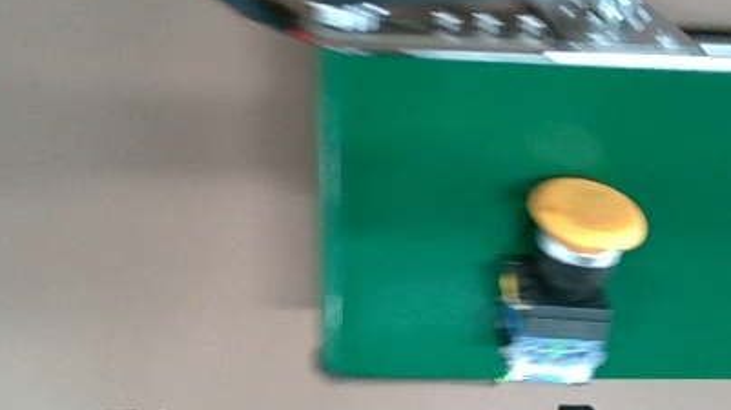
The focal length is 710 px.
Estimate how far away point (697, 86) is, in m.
0.246
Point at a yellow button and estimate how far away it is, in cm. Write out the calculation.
Pixel: (584, 214)
Edge pixels: (531, 215), (644, 215)
Size in the image = 644 − 531 = 113 px
True size ≈ 4.2 cm
Distance from the camera = focal length × true size / size in the image = 710 × 4.2 / 113 = 26.4 cm
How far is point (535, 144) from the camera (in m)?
0.255
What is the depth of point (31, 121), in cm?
31.9
